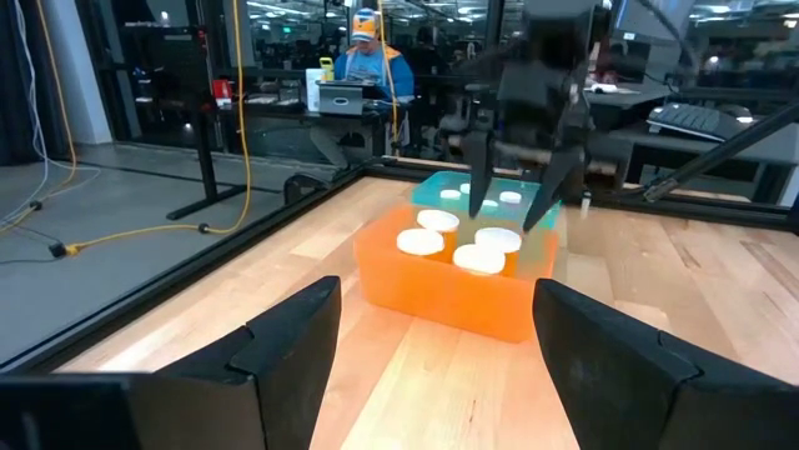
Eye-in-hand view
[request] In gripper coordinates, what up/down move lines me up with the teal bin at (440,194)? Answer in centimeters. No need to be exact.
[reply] 9 down
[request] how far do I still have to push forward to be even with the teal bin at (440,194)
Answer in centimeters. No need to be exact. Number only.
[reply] 44
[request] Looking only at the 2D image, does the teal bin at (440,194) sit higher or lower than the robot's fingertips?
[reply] higher
